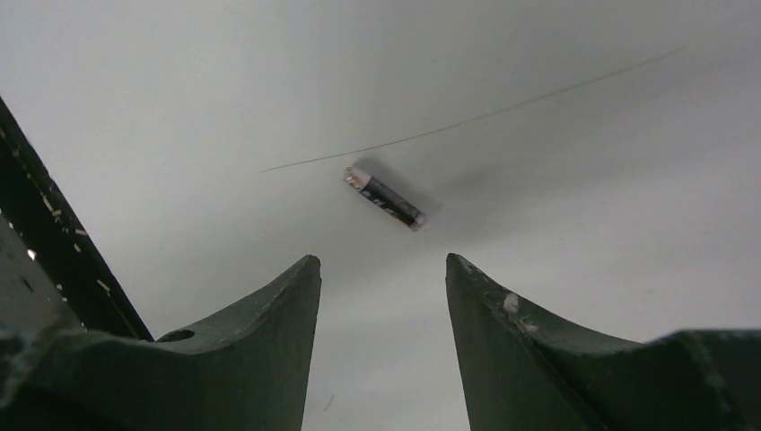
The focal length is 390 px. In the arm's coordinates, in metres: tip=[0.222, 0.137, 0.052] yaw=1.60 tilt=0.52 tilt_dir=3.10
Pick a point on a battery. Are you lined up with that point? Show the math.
Battery: at (379, 193)
Going straight down, the gripper lands at: (379, 222)
Gap right in the image ≈ -0.001 m
Gap up in the image ≈ 0.017 m
Image right, in the arm's axes = (cos(yaw), sin(yaw)) = (cos(1.60), sin(1.60)) = (-0.029, 1.000)
Image up, in the arm's axes = (-sin(yaw), cos(yaw)) = (-1.000, -0.029)
Move = gap right · image right + gap up · image up = -0.001 · (-0.029, 1.000) + 0.017 · (-1.000, -0.029) = (-0.017, -0.001) m
Goal = tip + move = (0.222, 0.137) + (-0.017, -0.001) = (0.205, 0.136) m
Length of the move = √((-0.017)² + (-0.001)²) = 0.017 m
Lined up (within 0.02 m)? 0.017 < 0.02, so yes
